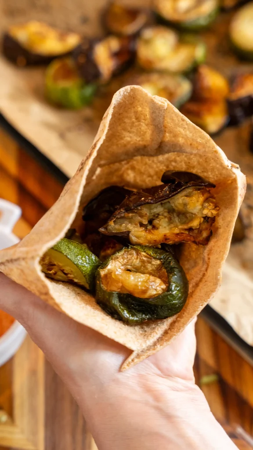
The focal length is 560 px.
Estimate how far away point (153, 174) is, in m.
0.29
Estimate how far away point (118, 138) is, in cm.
27.3
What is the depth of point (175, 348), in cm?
29.6
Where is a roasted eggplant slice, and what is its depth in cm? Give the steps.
Position in the image: (166, 213)
Edge pixels: (99, 229), (215, 205)
Span in pixels = √((215 - 99)² + (229 - 205)²) = 118 px
Real span ≈ 5.5 cm
Depth = focal length × real span / span in pixels = 560 × 5.5 / 118 = 26.1 cm
